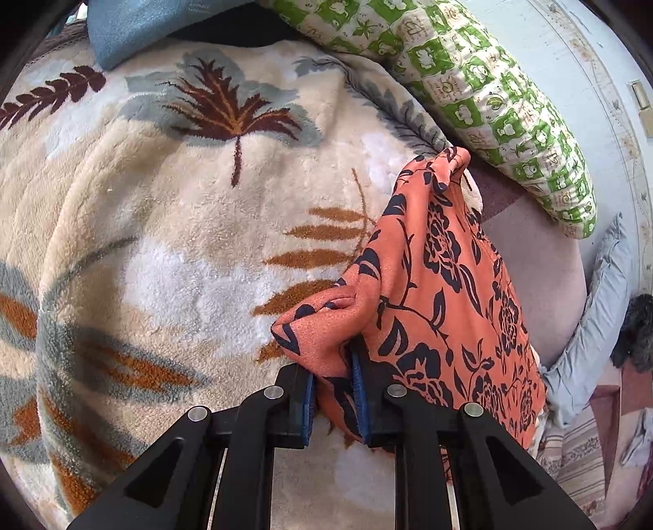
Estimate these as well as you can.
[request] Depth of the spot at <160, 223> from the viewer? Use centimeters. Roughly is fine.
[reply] 10 cm
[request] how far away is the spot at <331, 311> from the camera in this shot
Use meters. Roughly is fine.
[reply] 0.10 m
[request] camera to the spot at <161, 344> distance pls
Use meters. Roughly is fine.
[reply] 0.09 m
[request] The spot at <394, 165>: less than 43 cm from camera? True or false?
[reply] true
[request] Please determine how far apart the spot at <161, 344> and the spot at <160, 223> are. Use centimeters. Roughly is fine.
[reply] 6 cm
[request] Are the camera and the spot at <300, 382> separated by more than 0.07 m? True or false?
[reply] true
